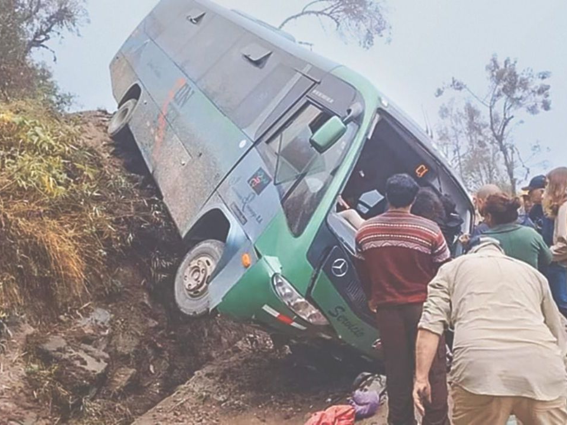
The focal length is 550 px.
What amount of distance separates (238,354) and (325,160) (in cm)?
251

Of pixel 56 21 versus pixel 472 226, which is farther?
pixel 56 21

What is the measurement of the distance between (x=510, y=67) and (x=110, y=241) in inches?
1125

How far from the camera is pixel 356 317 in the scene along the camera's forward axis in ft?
12.4

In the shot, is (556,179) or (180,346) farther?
(180,346)

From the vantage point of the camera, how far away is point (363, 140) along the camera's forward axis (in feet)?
13.6

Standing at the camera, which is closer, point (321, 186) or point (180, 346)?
point (321, 186)

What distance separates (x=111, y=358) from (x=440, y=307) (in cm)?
319

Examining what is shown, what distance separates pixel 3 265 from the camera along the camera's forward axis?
4160mm

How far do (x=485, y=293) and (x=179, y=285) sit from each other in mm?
2774

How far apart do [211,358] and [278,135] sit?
7.82ft

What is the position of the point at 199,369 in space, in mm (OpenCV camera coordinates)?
(-807, 1508, 5276)

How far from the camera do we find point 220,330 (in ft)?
18.8

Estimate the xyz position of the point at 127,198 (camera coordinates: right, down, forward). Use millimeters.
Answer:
(-1714, -159, 6025)

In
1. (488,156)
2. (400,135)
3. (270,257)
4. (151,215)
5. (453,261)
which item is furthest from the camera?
(488,156)

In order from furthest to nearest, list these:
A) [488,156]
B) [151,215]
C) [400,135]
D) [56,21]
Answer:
1. [488,156]
2. [56,21]
3. [151,215]
4. [400,135]

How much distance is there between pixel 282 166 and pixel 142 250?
220 centimetres

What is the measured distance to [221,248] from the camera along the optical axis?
14.2 feet

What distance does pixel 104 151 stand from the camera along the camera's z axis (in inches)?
268

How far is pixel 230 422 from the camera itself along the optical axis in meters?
4.27

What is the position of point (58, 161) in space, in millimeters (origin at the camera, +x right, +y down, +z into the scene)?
(-2237, -507, 5435)

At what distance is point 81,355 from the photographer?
14.2ft

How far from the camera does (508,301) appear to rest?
226 cm
